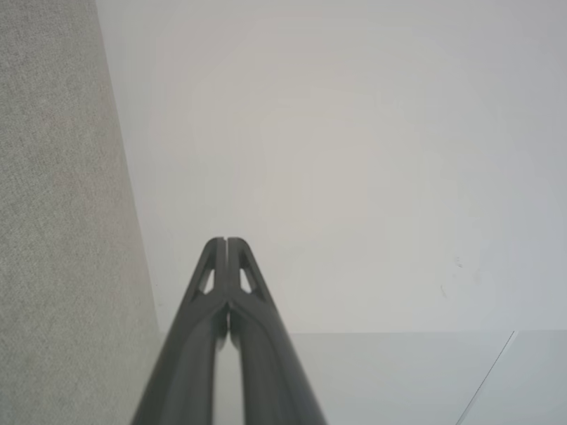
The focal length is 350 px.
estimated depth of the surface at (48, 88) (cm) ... 20.9
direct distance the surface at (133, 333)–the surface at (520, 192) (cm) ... 57.1
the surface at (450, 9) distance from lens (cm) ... 42.7
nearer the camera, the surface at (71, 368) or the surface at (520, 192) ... surface at (71, 368)
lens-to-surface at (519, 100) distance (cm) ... 48.7
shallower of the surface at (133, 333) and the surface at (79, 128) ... surface at (79, 128)
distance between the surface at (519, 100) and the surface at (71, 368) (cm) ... 59.5
